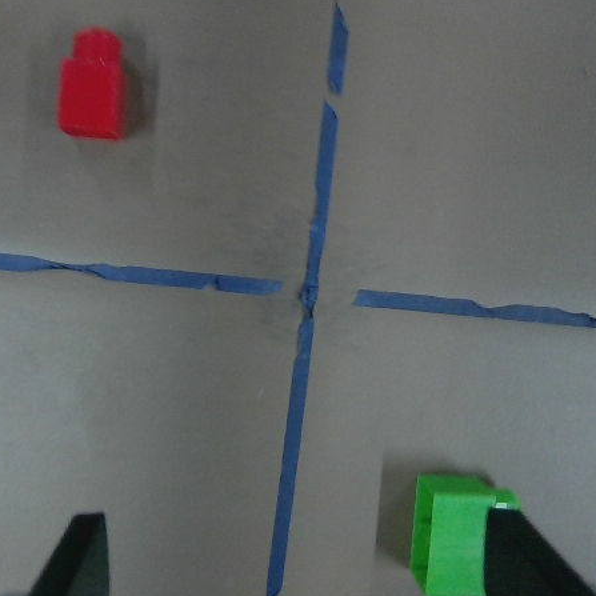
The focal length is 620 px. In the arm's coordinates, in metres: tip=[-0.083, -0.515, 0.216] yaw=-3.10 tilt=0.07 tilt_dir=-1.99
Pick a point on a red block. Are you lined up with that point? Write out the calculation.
Red block: at (91, 108)
Spot straight below the gripper: (257, 384)
Error right in the image ≈ -0.087 m
Error up in the image ≈ 0.159 m
Image right, in the arm's axes = (cos(yaw), sin(yaw)) = (cos(-3.10), sin(-3.10)) = (-0.999, -0.042)
Image up, in the arm's axes = (-sin(yaw), cos(yaw)) = (0.042, -0.999)
Move = error right * image right + error up * image up = -0.087 * (-0.999, -0.042) + 0.159 * (0.042, -0.999) = (0.094, -0.155) m
Goal = tip + move = (-0.083, -0.515) + (0.094, -0.155) = (0.011, -0.670) m
Distance to move = sqrt(0.094^2 + (-0.155)^2) = 0.181 m
Lined up (within 0.02 m)? 0.181 >= 0.02, so no
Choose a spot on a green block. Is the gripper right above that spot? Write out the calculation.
Green block: at (452, 502)
Spot straight below the gripper: (257, 384)
Error right in the image ≈ 0.111 m
Error up in the image ≈ -0.066 m
Image right, in the arm's axes = (cos(yaw), sin(yaw)) = (cos(-3.10), sin(-3.10)) = (-0.999, -0.042)
Image up, in the arm's axes = (-sin(yaw), cos(yaw)) = (0.042, -0.999)
Move = error right * image right + error up * image up = 0.111 * (-0.999, -0.042) + (-0.066) * (0.042, -0.999) = (-0.114, 0.061) m
Goal = tip + move = (-0.083, -0.515) + (-0.114, 0.061) = (-0.197, -0.454) m
Distance to move = sqrt((-0.114)^2 + 0.061^2) = 0.129 m
Lined up (within 0.02 m)? 0.129 >= 0.02, so no
